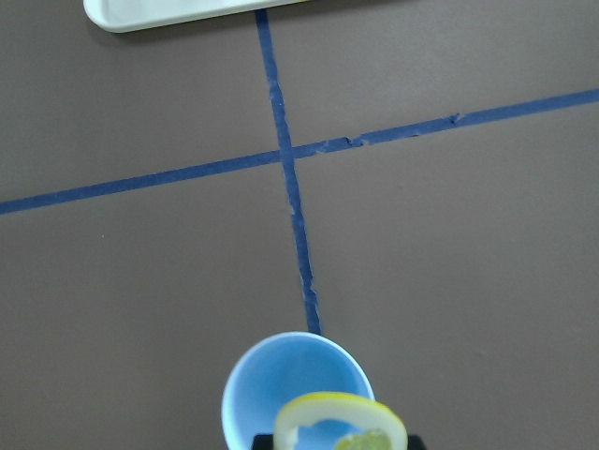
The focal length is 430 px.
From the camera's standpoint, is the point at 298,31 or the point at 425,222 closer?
the point at 425,222

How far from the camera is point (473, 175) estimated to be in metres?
0.316

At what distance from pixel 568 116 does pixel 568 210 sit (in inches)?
2.81

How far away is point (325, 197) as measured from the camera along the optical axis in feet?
1.063

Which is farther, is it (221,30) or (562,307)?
(221,30)

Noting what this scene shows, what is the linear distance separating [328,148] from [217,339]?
164mm

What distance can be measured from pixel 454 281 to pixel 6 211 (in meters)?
0.352

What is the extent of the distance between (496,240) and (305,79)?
0.621ft

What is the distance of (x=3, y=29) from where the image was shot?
0.386 m

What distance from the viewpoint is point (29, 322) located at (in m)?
0.327

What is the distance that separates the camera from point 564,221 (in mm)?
303

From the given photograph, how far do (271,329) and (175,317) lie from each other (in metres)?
0.072

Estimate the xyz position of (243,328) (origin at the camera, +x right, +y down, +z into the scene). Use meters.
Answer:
(-0.041, 0.075, 0.310)

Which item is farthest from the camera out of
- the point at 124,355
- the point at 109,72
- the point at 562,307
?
the point at 109,72

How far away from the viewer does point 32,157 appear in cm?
35.6

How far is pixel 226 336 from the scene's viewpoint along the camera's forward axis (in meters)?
0.310

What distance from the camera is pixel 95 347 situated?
31.8 centimetres

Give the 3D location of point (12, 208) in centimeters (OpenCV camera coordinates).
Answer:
(-23.2, -1.2, 34.8)

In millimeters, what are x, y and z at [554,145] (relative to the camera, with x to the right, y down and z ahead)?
(185, -57, 315)

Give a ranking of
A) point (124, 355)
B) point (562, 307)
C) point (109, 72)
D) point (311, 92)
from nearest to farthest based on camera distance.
point (562, 307), point (124, 355), point (311, 92), point (109, 72)

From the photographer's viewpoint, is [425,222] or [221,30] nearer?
[425,222]

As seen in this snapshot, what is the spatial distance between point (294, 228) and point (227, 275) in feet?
0.197

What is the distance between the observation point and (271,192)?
0.329m
